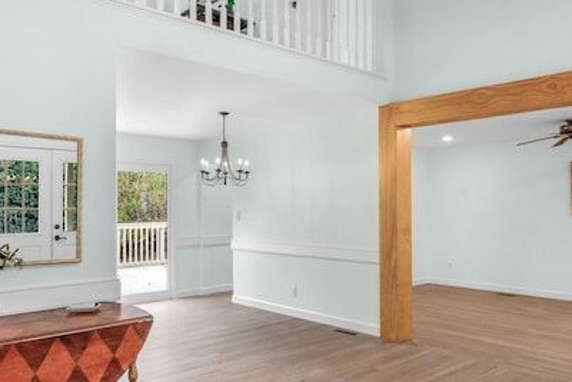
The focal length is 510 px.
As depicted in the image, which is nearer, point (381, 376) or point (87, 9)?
point (87, 9)

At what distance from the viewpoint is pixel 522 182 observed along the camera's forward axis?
673 cm

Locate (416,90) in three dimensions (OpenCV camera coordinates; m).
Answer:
(1.16, -0.88, 4.42)

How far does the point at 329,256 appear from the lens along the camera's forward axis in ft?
16.7

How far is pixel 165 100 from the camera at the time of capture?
447 centimetres

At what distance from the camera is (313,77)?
4046 mm

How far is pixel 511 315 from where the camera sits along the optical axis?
5391mm

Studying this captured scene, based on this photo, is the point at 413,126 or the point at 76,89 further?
the point at 413,126

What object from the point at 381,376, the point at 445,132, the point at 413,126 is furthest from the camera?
the point at 445,132

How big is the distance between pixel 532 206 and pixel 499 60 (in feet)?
11.5

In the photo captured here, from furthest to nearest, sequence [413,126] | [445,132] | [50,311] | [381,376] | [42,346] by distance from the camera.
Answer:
[445,132] → [413,126] → [381,376] → [50,311] → [42,346]

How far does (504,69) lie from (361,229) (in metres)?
1.90

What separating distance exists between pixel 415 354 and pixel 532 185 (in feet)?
12.3

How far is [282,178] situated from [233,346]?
6.80ft

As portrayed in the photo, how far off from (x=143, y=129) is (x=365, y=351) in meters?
3.68

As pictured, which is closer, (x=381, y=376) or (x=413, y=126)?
(x=381, y=376)

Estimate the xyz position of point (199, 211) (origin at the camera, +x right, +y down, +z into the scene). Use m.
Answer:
(-1.18, 0.29, 7.11)

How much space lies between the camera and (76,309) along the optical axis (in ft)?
8.23

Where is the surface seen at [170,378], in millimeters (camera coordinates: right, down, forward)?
(-809, 1331, 3595)

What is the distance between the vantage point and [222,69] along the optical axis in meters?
3.50

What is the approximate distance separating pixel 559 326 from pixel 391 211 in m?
2.19

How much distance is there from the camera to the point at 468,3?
407 cm

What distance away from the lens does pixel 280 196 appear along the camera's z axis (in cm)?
575
